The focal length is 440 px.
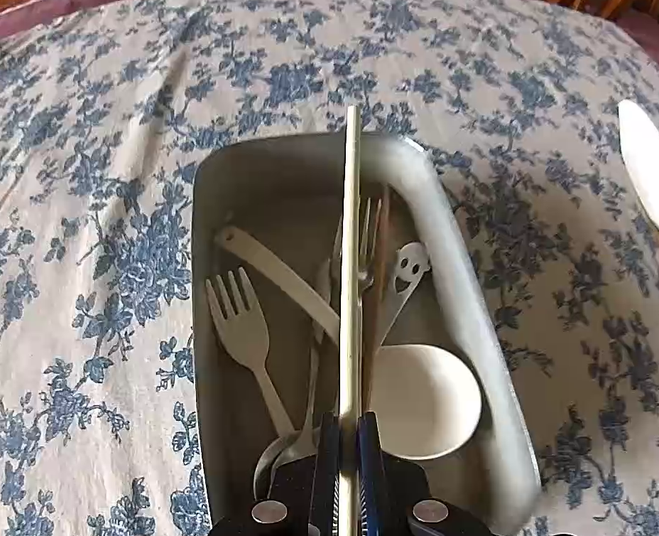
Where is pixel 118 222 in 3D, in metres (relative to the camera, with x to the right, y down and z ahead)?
(-0.137, -0.032, 0.260)

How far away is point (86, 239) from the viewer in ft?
0.829

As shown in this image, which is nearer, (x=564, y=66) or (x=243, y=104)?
(x=243, y=104)

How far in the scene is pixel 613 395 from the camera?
21.2 cm

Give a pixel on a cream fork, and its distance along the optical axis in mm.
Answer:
[243, 332], 213 mm

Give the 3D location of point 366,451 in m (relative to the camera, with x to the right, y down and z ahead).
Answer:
(0.009, 0.043, 0.097)

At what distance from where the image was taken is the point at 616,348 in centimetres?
22.9

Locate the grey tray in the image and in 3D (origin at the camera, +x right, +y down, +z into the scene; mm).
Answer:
[449,232], at (57, -17, 203)

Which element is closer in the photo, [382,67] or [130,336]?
[130,336]

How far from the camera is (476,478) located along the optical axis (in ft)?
0.600

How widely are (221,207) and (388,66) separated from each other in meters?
0.236

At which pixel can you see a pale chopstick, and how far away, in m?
(351, 261), 0.149 m

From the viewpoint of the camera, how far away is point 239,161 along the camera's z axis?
23.0 centimetres

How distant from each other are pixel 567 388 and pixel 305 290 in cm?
15.6

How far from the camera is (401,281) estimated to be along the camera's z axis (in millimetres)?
232

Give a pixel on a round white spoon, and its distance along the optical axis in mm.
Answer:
(421, 403), 185 mm

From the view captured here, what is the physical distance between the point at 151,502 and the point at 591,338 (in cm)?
26.4

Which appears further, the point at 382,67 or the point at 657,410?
the point at 382,67

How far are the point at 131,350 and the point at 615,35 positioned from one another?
0.790 meters

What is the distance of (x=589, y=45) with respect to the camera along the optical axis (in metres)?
0.480

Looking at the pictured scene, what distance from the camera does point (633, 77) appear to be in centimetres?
45.1
